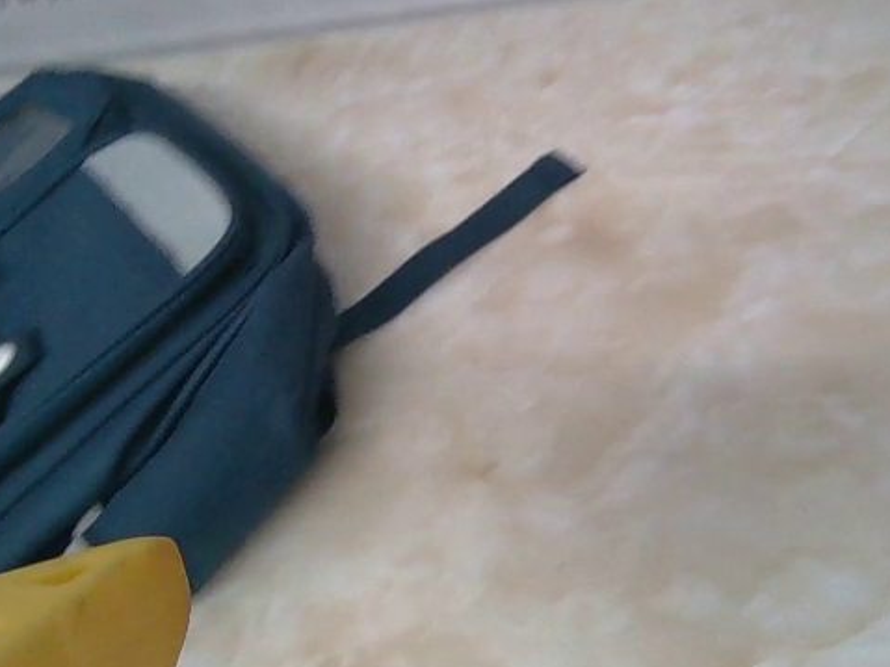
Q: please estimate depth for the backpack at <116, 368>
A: 10.9 inches
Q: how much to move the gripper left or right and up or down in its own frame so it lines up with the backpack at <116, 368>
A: Left 6.4 inches, down 2.8 inches
